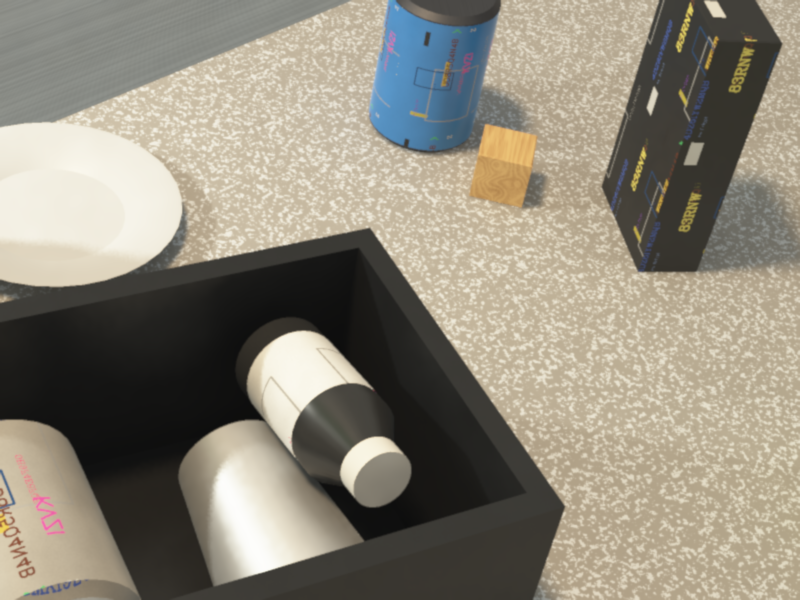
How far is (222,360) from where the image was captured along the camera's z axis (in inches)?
32.25

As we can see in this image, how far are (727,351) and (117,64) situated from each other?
1.980 ft

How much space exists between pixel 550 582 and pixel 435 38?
0.377 metres

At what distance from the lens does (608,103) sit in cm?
116.3

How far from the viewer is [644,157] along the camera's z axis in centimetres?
100.8

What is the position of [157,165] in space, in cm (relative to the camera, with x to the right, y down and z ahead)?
(-15.5, -8.6, 100.2)

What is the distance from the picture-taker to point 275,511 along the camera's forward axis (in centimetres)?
72.6

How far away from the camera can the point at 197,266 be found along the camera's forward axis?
77.9 cm

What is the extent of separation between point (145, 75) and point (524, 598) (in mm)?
752

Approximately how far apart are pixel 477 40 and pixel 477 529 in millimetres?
437

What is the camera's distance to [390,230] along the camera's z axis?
101.4 cm

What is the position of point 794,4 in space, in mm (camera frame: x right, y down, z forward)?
(331, -248, 1318)

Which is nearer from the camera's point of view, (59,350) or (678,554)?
(59,350)

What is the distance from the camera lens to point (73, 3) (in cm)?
124.0

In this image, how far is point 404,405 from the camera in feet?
2.620

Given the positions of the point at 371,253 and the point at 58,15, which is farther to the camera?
the point at 58,15

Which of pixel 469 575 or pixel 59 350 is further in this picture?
pixel 59 350
